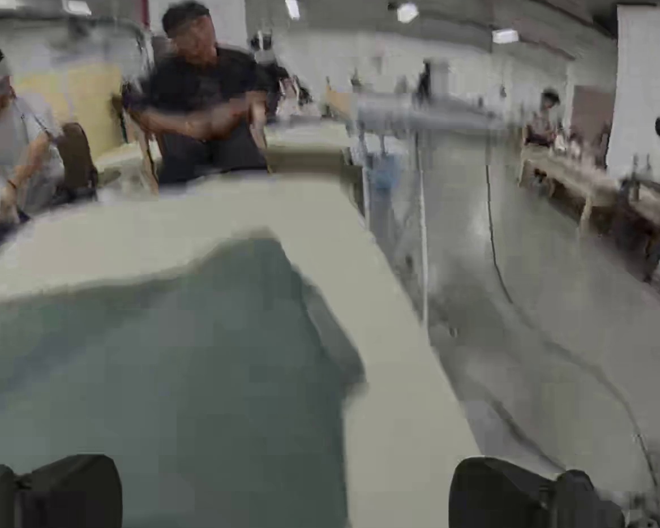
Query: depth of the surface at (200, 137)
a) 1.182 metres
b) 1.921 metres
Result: a)
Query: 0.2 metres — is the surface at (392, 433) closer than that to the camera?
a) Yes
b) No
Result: b)
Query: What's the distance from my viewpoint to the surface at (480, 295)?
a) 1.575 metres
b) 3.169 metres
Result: a)
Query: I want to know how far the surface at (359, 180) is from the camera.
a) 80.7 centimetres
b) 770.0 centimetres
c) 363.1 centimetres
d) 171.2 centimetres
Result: d)
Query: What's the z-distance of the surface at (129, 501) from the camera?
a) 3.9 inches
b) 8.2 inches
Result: b)
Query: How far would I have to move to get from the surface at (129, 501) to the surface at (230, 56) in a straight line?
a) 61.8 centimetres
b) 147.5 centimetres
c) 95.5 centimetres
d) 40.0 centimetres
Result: b)
